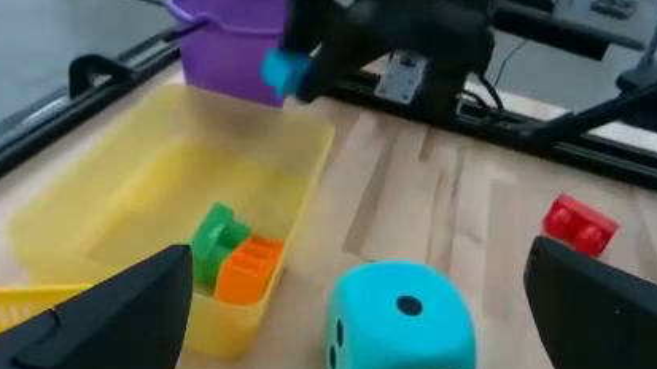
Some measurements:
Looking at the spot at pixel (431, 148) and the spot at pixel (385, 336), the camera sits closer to the spot at pixel (385, 336).
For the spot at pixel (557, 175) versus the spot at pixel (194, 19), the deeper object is the spot at pixel (557, 175).
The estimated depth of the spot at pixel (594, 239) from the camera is 20 inches.
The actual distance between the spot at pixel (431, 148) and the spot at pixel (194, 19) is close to 13 inches.
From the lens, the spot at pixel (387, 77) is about 29 inches away.
